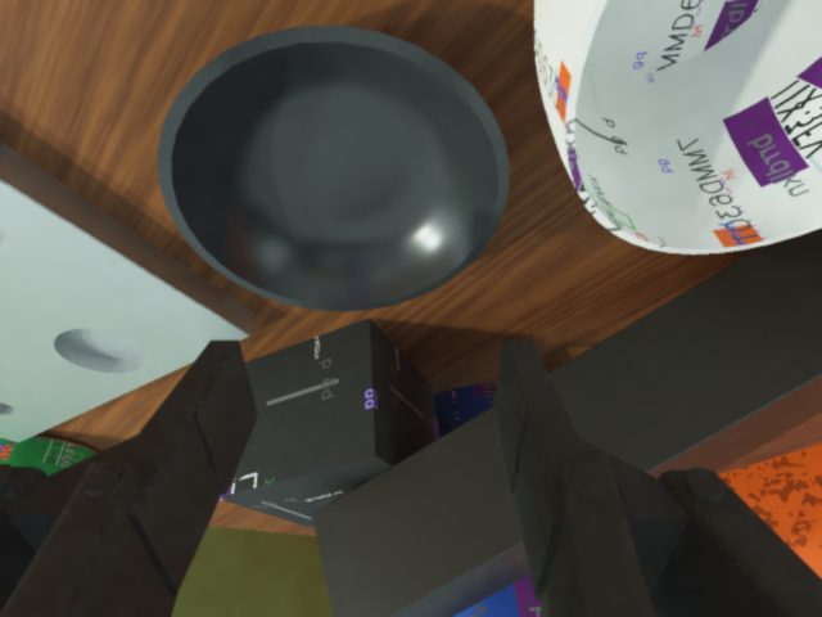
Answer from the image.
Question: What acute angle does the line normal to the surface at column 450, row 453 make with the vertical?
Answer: ~90 degrees

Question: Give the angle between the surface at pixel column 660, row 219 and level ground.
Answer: ~87 degrees

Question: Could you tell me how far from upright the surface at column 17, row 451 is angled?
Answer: ~0 degrees

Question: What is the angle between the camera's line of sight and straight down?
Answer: ~52 degrees

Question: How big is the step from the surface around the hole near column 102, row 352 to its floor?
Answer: ~7 mm

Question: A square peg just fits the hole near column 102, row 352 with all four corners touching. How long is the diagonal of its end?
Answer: ~32 mm

